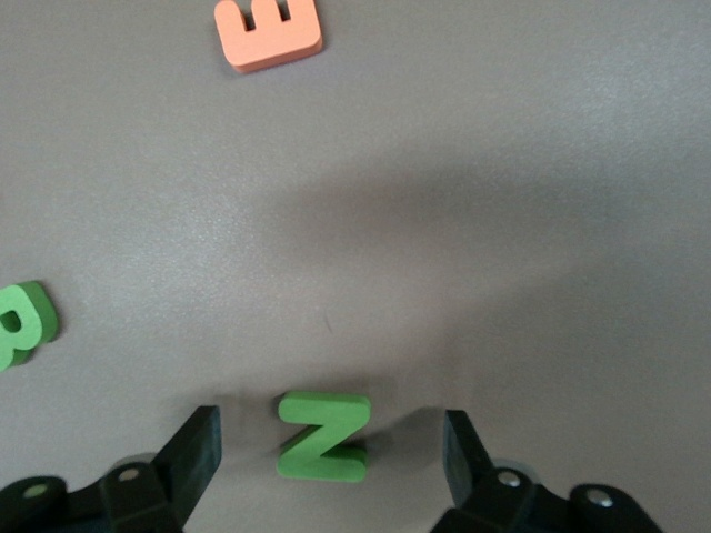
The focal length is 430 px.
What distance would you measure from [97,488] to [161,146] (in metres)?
0.105

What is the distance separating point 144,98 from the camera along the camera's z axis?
0.145 metres

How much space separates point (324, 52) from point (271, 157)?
3.9 centimetres

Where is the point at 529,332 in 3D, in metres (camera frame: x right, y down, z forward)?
(0.060, 0.022, 0.152)

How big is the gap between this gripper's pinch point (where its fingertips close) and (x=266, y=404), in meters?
0.029

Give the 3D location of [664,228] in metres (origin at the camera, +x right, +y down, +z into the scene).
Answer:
(0.106, -0.015, 0.148)

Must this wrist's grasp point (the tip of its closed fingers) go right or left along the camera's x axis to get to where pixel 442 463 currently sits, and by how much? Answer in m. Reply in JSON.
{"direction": "right", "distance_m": 0.041}

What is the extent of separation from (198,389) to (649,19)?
199 mm

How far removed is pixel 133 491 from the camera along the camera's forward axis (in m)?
0.100

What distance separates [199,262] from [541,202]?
12.0 cm

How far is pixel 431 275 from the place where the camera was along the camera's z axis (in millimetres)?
150

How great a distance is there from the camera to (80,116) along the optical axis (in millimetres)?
146

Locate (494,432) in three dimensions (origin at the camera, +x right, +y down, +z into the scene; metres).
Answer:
(0.049, 0.059, 0.155)

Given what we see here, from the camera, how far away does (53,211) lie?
0.489 feet

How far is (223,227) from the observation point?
0.488ft

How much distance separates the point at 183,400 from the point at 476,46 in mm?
160

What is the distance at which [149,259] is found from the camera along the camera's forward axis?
0.493 feet

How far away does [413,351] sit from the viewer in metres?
0.153

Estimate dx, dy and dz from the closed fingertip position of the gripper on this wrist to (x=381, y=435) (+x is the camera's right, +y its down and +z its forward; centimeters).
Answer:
(1.9, -0.2, -0.8)

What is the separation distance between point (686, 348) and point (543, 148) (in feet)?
0.288

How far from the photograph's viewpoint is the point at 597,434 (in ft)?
0.509

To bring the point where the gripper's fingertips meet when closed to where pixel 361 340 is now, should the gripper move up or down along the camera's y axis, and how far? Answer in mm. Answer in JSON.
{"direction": "up", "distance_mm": 38}
